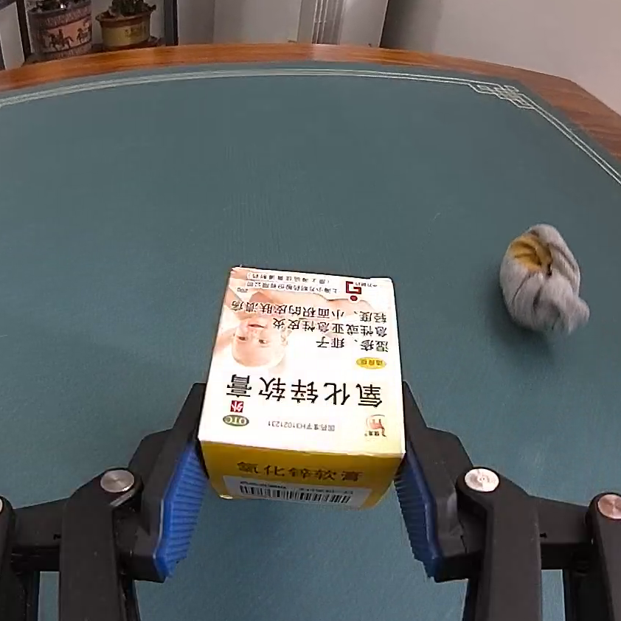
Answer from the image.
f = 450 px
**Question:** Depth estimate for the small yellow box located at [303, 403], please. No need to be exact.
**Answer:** It's about 9 cm away.

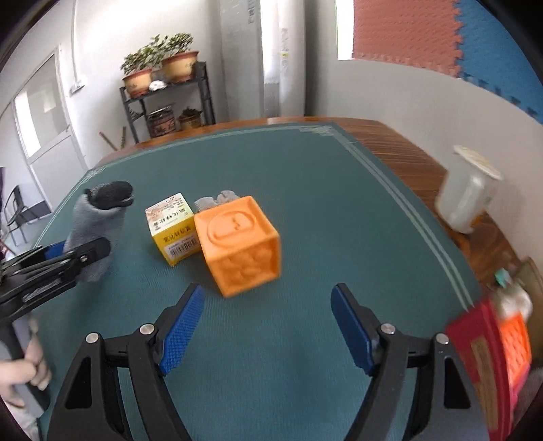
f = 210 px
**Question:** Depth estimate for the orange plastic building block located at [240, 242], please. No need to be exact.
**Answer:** It's about 14 cm away.

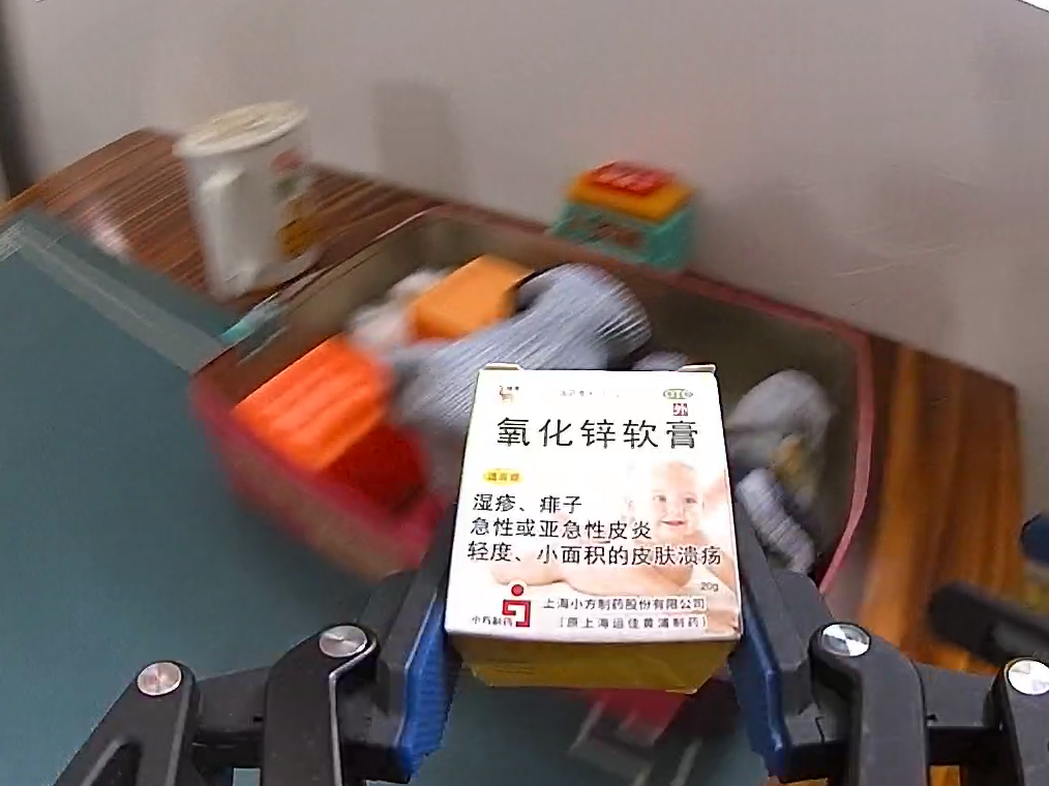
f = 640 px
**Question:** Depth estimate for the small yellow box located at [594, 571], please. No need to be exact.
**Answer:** It's about 9 cm away.

